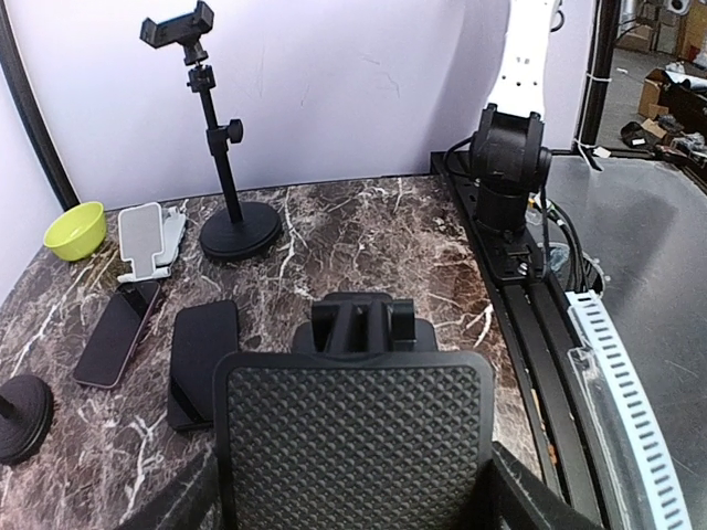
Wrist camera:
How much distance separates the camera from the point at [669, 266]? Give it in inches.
Roughly 14.5 inches.

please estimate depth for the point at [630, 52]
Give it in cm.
The camera is 439.1 centimeters from the point at [630, 52].

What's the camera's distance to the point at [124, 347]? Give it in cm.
It's roughly 35.5 centimeters from the lens.

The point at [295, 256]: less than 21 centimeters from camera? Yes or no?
no

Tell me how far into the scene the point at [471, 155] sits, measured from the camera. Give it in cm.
Depth: 36.9 centimeters.

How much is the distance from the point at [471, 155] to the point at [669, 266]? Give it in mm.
Around 317 millimeters.

